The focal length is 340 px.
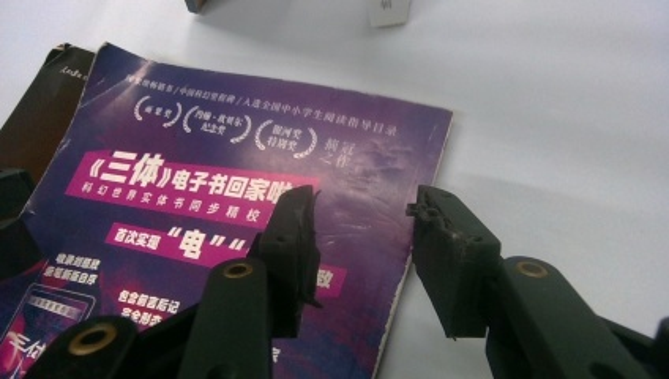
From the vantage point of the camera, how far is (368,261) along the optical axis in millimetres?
123

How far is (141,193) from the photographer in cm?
15.8

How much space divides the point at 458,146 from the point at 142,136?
148 millimetres

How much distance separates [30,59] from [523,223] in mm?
340

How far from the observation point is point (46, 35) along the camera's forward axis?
258mm

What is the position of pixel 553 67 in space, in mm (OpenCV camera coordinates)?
(85, -48, 132)

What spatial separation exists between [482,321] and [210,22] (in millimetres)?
211

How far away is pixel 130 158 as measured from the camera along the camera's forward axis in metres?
0.17

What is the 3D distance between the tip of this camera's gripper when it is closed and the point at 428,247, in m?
0.03

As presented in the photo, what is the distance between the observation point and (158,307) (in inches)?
5.41

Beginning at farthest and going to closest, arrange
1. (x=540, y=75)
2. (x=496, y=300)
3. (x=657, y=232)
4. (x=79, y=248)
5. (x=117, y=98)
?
(x=117, y=98), (x=79, y=248), (x=540, y=75), (x=657, y=232), (x=496, y=300)

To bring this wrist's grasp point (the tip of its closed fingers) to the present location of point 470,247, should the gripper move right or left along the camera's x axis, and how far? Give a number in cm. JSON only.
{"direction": "right", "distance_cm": 1.8}

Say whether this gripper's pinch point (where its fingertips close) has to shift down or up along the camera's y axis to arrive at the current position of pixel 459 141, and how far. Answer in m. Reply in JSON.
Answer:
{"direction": "up", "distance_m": 0.026}

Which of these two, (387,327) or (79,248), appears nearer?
(387,327)

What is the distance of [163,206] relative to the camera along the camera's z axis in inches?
6.00

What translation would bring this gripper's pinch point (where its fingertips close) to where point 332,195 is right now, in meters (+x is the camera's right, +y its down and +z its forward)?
(-0.010, -0.005, 0.024)

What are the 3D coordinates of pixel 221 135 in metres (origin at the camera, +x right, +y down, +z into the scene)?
(-0.051, -0.025, 0.157)

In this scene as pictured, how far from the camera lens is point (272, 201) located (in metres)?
0.14

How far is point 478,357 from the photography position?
0.359 feet

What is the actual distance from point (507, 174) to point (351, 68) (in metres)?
0.08

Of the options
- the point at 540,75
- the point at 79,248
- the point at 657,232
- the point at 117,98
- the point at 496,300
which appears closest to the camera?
the point at 496,300

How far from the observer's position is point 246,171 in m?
0.15

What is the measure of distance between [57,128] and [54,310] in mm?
118

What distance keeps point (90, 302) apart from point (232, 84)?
4.54 inches

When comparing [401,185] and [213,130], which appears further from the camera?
[213,130]

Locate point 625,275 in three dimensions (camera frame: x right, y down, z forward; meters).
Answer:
(0.089, 0.026, 0.104)

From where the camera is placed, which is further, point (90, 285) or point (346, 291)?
point (90, 285)
